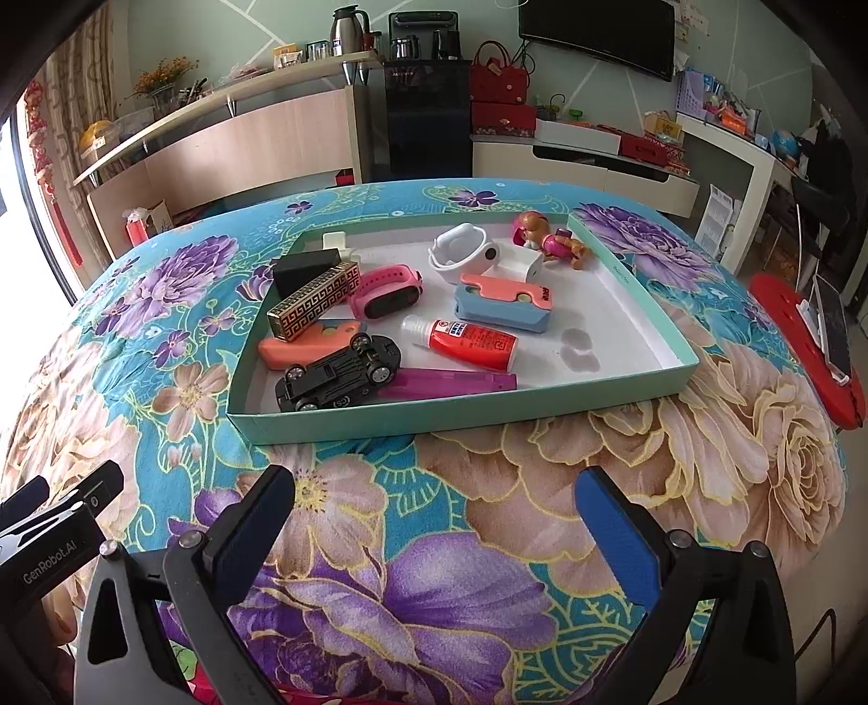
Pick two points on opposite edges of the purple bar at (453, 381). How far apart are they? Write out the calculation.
Actual size ≈ 7.3 cm
Opposite edges: (389, 384), (516, 380)
Size in the image = √((516 − 389)² + (384 − 380)²) = 127 px
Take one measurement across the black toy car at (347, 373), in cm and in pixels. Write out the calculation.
Actual size ≈ 7.5 cm
Opposite edges: (279, 408), (398, 348)
Size in the image = √((398 − 279)² + (408 − 348)²) = 133 px
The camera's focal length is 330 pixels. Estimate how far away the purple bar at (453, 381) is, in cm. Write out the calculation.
Distance from the camera = focal length × actual size ÷ size in the image = 330 × 7.3 ÷ 127 = 19.0 cm
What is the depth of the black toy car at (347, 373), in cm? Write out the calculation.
Distance from the camera = focal length × actual size ÷ size in the image = 330 × 7.5 ÷ 133 = 18.6 cm
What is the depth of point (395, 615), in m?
0.117
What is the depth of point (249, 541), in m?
0.071
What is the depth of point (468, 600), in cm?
12.1
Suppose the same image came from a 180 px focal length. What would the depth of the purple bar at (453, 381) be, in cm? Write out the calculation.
Distance from the camera = focal length × actual size ÷ size in the image = 180 × 7.3 ÷ 127 = 10.3 cm
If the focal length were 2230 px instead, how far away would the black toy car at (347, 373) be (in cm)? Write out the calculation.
Distance from the camera = focal length × actual size ÷ size in the image = 2230 × 7.5 ÷ 133 = 125.8 cm
